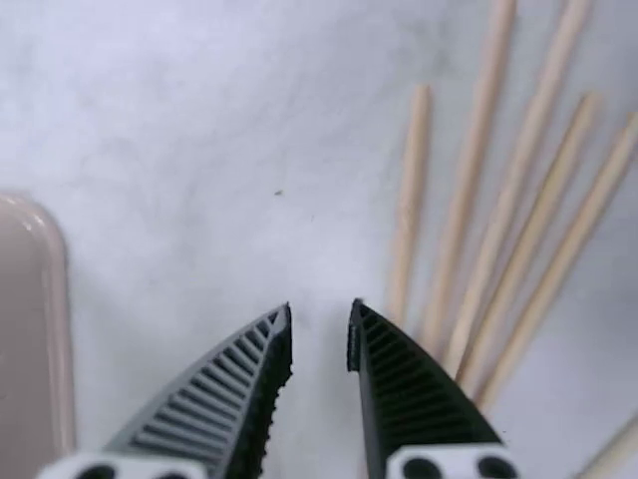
camera to the surface at 328,404 distance pls
0.162 m
How far is the surface at 354,321 from where the picture was taken?
0.122 m
What's the depth of the surface at 100,413 in this frame?
0.178 m
Tell me the distance from the camera to the surface at 284,56.
0.128 m
How far away from the viewer does the surface at 228,447 sit?
0.080 m
Does the camera see the surface at 110,336 at a greater distance than the surface at 513,285? Reply YES or NO.
YES
